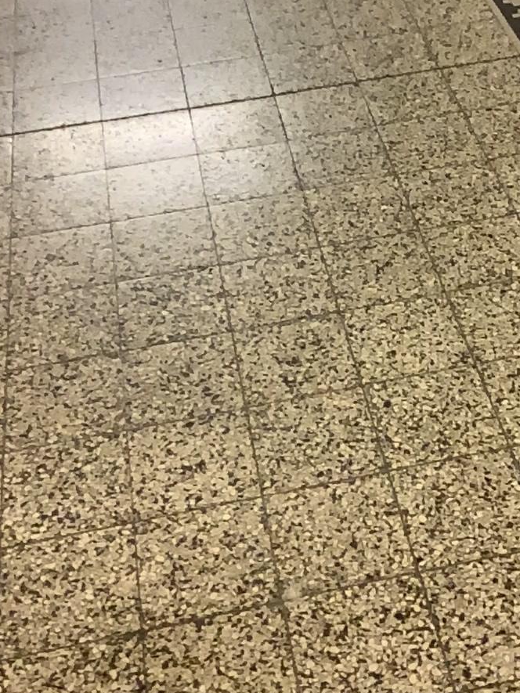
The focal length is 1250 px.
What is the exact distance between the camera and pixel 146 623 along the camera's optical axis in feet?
6.03

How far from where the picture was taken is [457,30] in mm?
3058

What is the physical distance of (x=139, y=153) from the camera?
2.76 m

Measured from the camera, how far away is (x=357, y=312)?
2.30 metres

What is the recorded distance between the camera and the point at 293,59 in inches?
119

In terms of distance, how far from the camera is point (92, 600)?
6.17ft

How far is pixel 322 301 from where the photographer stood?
2.33 meters

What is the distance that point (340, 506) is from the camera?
196cm

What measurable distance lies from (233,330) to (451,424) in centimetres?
46

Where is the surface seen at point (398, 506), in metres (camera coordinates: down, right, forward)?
(0.25, 0.21, 1.95)

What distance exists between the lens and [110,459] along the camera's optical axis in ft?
6.87

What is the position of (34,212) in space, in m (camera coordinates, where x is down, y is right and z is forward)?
(-0.28, -0.47, 2.64)

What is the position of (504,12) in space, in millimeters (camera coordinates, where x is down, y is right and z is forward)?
(-850, 622, 3104)
